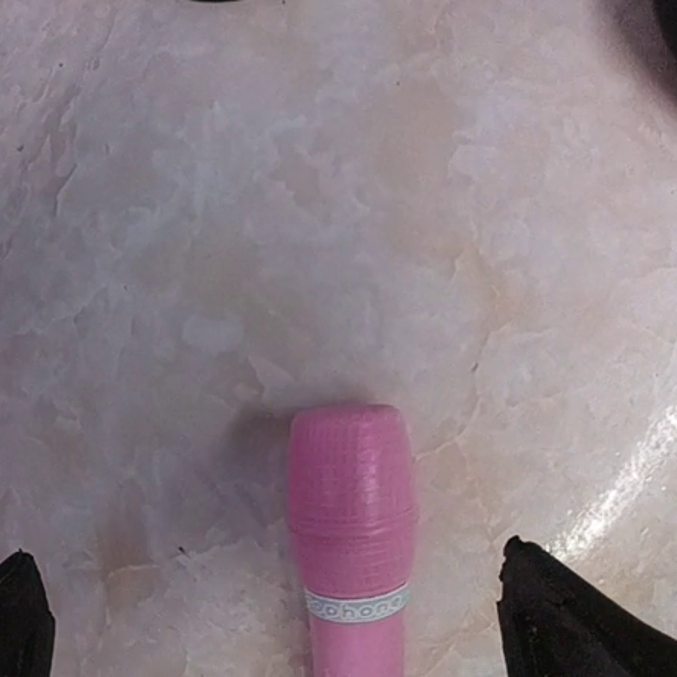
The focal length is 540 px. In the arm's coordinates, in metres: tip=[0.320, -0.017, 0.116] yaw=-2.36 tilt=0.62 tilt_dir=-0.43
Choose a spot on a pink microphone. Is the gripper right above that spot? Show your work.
Pink microphone: at (351, 493)
Spot straight below the gripper: (331, 500)
Offset right in the image ≈ 0.007 m
Offset up in the image ≈ 0.003 m
Image right, in the arm's axes = (cos(yaw), sin(yaw)) = (cos(-2.36), sin(-2.36)) = (-0.710, -0.704)
Image up, in the arm's axes = (-sin(yaw), cos(yaw)) = (0.704, -0.710)
Move = offset right * image right + offset up * image up = 0.007 * (-0.710, -0.704) + 0.003 * (0.704, -0.710) = (-0.003, -0.007) m
Goal = tip + move = (0.320, -0.017) + (-0.003, -0.007) = (0.317, -0.024) m
Distance to move = sqrt((-0.003)^2 + (-0.007)^2) = 0.008 m
Lined up (within 0.02 m)? 0.008 < 0.02, so yes
